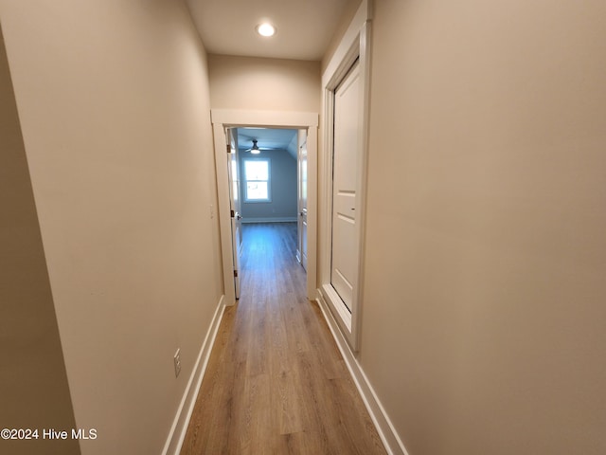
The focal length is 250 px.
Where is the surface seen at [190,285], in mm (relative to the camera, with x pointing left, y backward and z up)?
(711, -1554, -369)

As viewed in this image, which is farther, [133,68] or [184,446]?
[184,446]

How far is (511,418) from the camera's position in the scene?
2.07 feet

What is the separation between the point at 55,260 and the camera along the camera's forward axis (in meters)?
0.56

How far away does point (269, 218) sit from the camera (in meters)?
8.61

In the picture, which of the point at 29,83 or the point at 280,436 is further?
the point at 280,436

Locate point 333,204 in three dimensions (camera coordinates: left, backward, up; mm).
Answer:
(-295, -2350, 222)

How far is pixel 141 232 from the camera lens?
3.13 feet

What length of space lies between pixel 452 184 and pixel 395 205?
0.35 m

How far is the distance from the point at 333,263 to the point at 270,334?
2.87 feet

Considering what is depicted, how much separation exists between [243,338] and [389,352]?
52.2 inches

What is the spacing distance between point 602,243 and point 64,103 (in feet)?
3.94

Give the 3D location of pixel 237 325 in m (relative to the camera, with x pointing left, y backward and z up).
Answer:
(0.62, -2.30, -0.92)

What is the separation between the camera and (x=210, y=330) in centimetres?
201

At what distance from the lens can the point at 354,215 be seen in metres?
1.69

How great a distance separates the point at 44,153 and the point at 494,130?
1.09 meters

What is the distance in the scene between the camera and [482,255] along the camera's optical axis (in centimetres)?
70

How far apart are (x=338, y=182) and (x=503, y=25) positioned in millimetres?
1564

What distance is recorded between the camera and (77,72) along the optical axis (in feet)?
2.11

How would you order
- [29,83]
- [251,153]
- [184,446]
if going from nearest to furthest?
[29,83]
[184,446]
[251,153]

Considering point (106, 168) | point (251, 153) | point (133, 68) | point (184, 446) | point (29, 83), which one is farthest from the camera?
point (251, 153)

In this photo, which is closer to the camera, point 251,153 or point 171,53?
point 171,53

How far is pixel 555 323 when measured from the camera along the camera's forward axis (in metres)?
0.53
